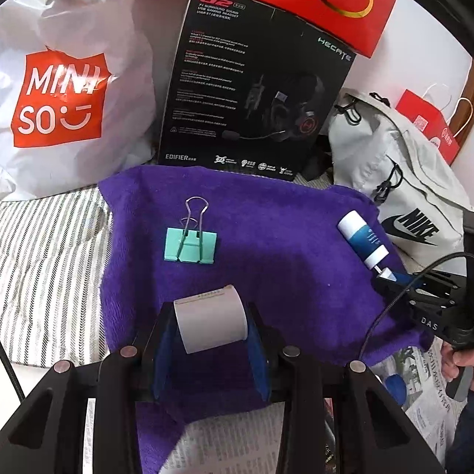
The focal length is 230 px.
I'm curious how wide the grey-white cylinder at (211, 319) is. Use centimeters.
3.1 cm
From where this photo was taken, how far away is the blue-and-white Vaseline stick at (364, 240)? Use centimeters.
23.7 cm
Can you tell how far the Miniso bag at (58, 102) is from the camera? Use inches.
4.5 in
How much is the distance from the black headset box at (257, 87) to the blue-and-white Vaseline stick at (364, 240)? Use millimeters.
225 mm
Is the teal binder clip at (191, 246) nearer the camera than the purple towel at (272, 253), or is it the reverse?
the teal binder clip
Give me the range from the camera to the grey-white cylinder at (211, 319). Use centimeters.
9.7 cm
